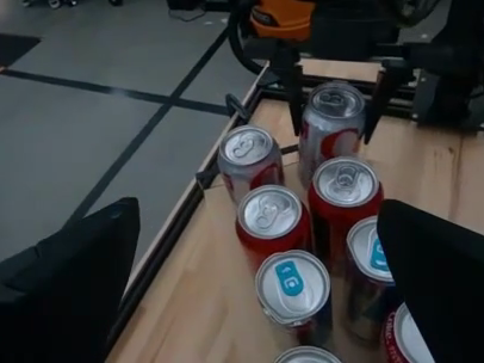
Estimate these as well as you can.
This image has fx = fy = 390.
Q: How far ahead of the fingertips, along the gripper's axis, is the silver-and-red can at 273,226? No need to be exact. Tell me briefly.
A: About 18 centimetres.
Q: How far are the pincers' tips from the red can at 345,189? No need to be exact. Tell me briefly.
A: 24 centimetres.
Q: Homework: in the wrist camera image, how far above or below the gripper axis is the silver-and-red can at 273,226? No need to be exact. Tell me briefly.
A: Target offset 11 centimetres down.
